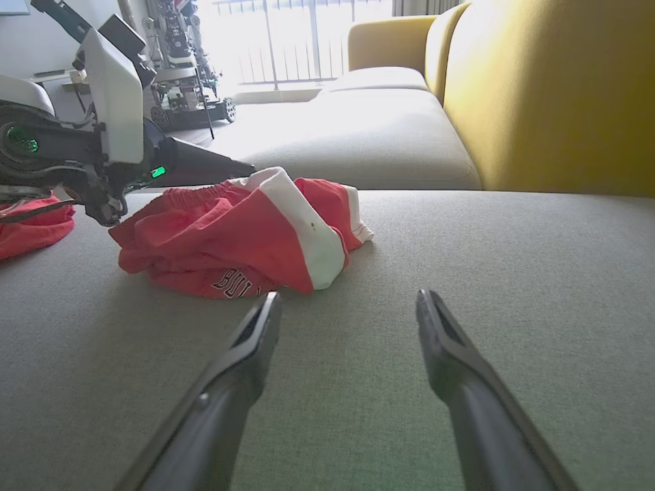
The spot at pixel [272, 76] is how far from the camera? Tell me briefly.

Somewhere near 356.9 cm.

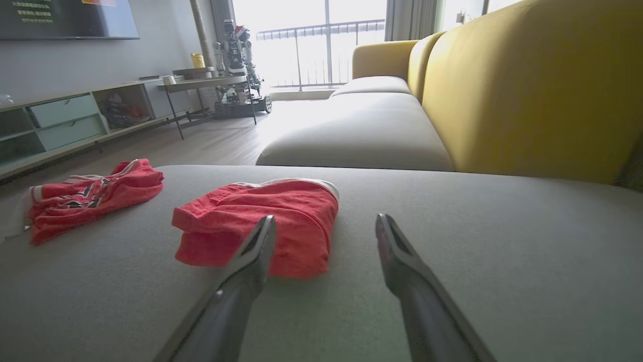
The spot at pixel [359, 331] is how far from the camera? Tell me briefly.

Somewhere near 19.9 cm.

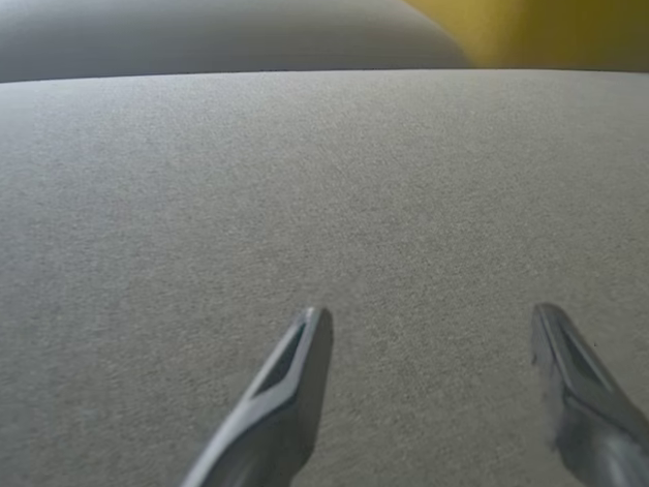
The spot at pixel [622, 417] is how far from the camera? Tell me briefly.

Somewhere near 6.6 cm.

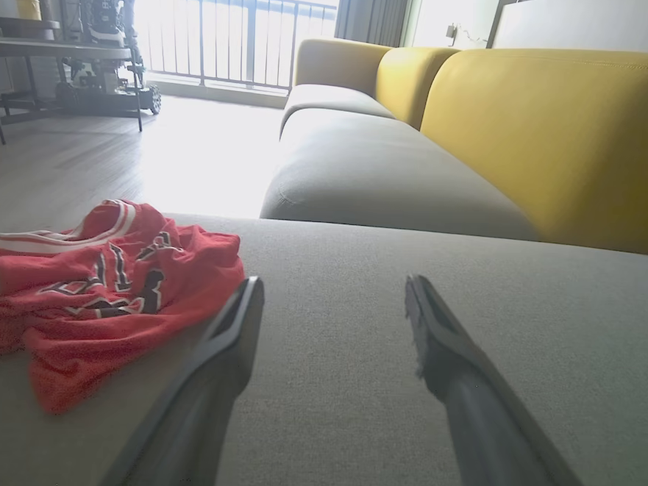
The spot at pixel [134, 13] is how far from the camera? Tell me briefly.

Somewhere near 226.8 cm.

